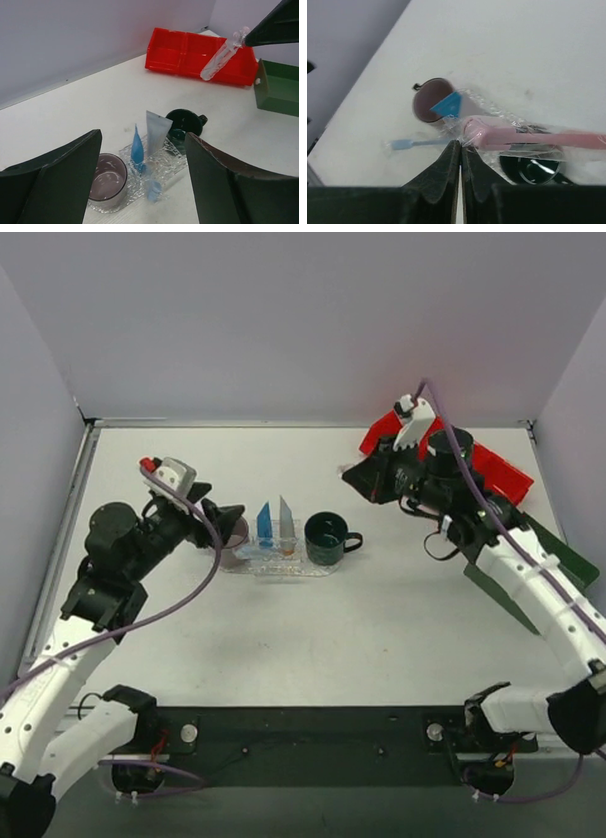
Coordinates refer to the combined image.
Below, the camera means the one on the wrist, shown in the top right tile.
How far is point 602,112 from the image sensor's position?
1.290 feet

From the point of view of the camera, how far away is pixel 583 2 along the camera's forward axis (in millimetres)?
478

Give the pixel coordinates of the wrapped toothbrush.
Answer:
[540,139]

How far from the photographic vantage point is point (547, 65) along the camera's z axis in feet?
1.534

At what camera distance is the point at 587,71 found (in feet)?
1.404

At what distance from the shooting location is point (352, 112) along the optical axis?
69.4 centimetres

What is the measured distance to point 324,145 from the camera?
2.315ft

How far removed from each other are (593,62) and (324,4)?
2.169 ft

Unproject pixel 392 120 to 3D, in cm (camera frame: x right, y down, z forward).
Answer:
(-15.8, 2.1, 61.0)

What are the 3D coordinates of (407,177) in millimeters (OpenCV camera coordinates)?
(-104, 142, 527)

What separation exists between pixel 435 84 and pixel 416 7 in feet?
1.195

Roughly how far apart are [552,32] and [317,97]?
669 millimetres

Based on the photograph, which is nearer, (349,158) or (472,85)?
(472,85)

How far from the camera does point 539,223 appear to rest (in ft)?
0.098

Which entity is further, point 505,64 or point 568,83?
point 505,64

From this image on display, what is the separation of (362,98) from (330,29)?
20.9 cm

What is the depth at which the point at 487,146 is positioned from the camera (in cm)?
13.4

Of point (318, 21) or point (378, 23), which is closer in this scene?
point (318, 21)
